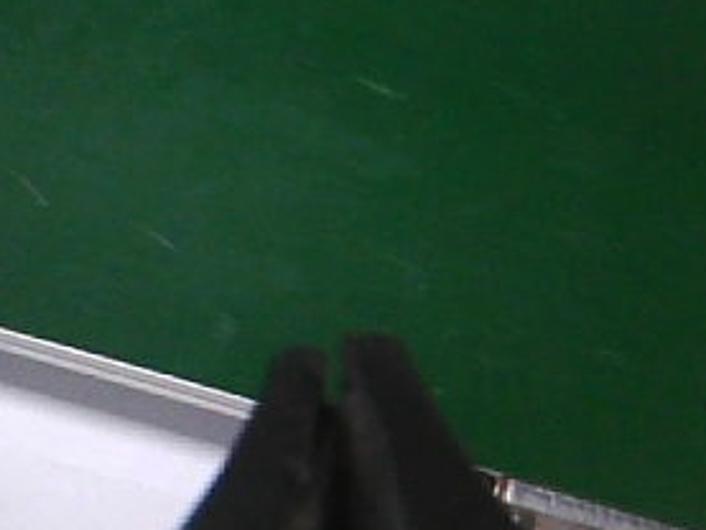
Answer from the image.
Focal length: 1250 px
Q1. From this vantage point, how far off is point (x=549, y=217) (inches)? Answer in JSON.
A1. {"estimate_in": 11.2}

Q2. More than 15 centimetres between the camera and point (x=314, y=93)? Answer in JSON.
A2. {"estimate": true}

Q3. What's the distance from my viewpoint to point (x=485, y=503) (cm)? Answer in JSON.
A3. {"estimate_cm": 8.7}

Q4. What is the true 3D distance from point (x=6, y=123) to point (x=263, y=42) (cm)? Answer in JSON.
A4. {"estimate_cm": 6.3}

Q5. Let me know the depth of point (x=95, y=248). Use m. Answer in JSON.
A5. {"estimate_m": 0.281}

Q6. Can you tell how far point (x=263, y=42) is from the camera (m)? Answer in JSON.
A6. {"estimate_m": 0.297}

